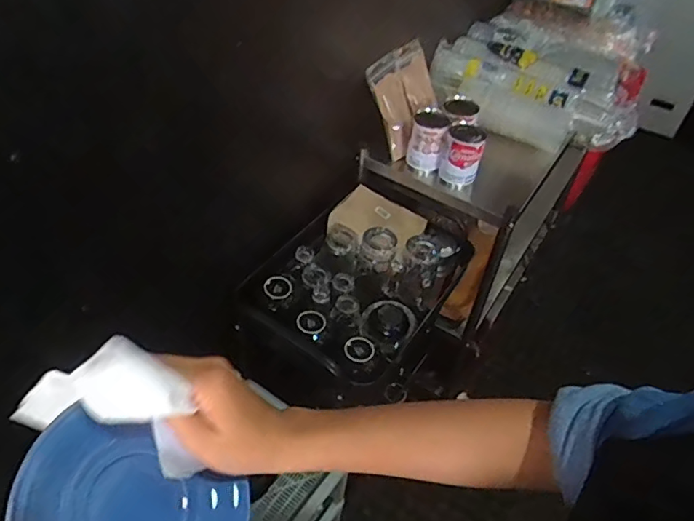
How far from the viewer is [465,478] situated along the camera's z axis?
1.307 feet

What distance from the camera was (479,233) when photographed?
1.241 meters

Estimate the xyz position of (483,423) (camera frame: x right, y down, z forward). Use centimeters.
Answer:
(10.3, 12.3, 40.2)

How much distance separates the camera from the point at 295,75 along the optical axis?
3.004 feet

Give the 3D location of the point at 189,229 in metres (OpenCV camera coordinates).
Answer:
(-0.263, -0.052, 0.889)

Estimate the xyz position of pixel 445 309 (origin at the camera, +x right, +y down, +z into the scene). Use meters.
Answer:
(0.235, 0.117, 1.273)

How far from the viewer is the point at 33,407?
337 mm

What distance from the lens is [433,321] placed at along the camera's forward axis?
4.168 ft

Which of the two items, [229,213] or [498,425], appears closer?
[498,425]

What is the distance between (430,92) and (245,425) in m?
0.960

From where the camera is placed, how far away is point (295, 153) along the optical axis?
100.8 cm

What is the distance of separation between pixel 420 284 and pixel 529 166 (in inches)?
16.17

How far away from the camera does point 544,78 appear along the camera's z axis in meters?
1.231

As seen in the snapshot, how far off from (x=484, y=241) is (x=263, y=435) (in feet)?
3.192

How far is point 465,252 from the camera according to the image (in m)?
1.060

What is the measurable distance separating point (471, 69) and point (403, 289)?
54.4cm

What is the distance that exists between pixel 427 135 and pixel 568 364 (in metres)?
1.299

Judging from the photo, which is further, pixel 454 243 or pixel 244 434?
pixel 454 243

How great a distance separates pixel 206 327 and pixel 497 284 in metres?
0.802

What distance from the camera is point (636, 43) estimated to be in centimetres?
139.1

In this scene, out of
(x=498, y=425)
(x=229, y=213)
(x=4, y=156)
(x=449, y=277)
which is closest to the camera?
(x=498, y=425)

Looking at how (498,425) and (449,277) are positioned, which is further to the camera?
(449,277)

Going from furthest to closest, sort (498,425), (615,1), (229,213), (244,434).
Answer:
(615,1) → (229,213) → (498,425) → (244,434)
